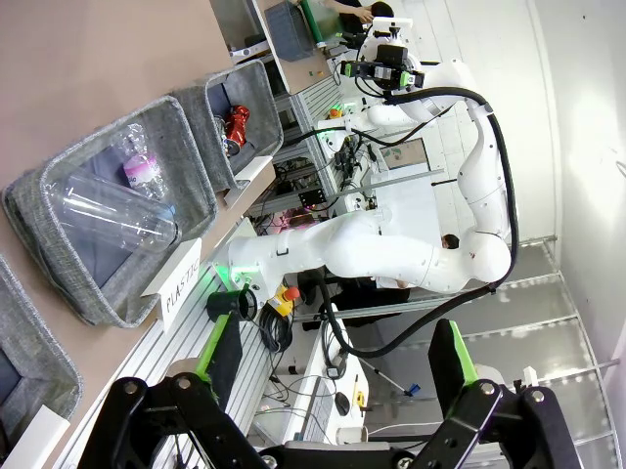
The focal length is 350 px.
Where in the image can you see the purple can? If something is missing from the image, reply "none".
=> none
